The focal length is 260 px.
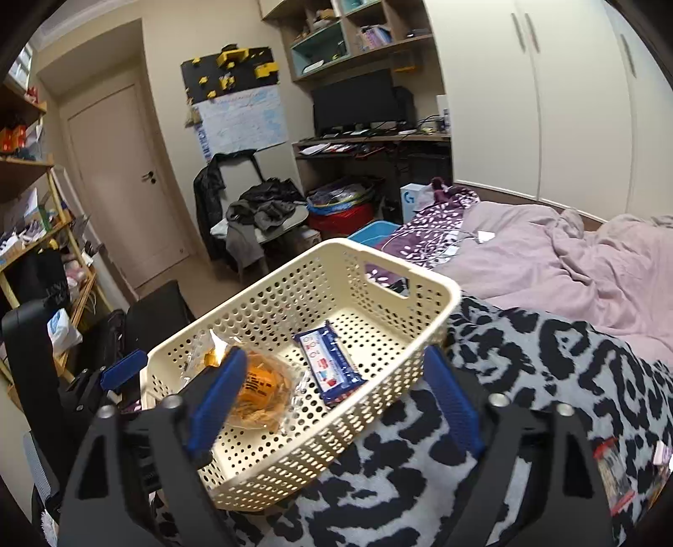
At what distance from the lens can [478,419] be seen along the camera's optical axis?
0.205 feet

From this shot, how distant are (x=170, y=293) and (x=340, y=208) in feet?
3.710

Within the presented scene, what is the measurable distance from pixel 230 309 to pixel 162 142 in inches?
77.89

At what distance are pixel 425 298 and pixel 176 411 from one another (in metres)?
0.220

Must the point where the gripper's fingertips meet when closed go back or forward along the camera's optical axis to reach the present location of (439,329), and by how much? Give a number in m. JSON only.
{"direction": "forward", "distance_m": 0.061}

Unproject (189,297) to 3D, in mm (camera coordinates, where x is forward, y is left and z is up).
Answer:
(1838, 1176, -157)

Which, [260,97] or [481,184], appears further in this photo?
[260,97]

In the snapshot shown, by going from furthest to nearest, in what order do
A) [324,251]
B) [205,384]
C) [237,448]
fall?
1. [324,251]
2. [237,448]
3. [205,384]

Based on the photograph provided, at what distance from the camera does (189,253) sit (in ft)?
8.363

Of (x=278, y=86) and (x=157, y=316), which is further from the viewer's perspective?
(x=278, y=86)

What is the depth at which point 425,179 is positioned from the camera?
1256 mm

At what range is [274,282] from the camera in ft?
0.986

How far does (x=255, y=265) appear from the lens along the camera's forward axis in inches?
76.07

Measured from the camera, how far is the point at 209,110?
58.45 inches

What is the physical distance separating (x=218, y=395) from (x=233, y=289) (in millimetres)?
1831

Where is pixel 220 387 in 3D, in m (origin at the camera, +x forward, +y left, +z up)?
(0.082, 0.043, -0.040)

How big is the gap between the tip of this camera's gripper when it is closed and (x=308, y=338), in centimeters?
18.9

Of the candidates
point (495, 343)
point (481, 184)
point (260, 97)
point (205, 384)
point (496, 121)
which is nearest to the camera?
point (205, 384)

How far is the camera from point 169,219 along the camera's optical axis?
7.415 ft

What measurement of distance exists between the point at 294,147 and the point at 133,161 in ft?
5.389

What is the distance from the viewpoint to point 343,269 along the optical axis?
0.337 m

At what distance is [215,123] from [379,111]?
4.003 feet

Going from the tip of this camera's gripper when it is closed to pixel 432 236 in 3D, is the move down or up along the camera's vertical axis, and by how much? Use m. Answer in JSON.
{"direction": "up", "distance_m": 0.193}

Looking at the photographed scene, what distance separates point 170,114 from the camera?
1.308 m

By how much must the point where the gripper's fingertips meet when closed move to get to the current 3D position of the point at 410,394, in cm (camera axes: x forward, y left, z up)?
(5.8, -5.8, -5.7)

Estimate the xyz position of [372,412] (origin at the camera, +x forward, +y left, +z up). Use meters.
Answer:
(0.172, -0.027, -0.099)

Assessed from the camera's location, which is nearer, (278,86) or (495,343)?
(495,343)
